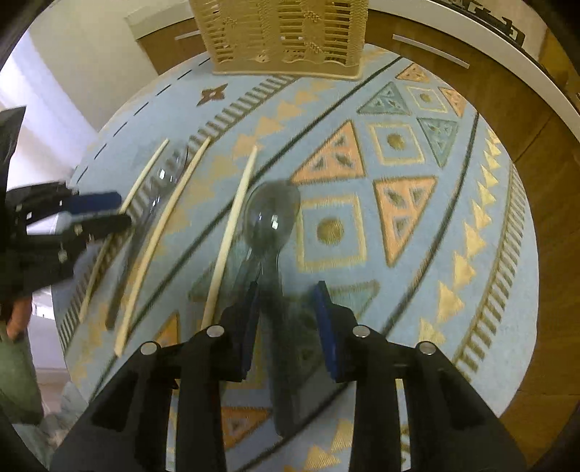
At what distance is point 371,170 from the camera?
154mm

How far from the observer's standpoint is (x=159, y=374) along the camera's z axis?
0.06 metres

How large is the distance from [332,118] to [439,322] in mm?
182

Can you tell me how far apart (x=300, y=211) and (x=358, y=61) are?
18.2 cm

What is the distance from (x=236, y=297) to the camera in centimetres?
13.3

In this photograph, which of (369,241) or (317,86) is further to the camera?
(317,86)

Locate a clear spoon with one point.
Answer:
(270,218)

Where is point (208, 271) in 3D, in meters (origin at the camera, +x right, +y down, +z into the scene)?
(-0.053, 0.023, 0.140)

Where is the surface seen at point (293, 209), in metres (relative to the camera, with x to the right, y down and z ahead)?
(0.003, -0.017, 0.147)

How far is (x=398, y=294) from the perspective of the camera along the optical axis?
0.406 ft

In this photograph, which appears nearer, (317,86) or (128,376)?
(128,376)

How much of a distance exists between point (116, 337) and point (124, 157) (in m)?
0.19

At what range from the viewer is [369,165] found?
0.16 meters

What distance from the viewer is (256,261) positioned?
13.9cm

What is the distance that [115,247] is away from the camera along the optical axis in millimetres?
154

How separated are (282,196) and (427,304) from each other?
0.12 m

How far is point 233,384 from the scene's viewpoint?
114mm

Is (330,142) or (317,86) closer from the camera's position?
(330,142)
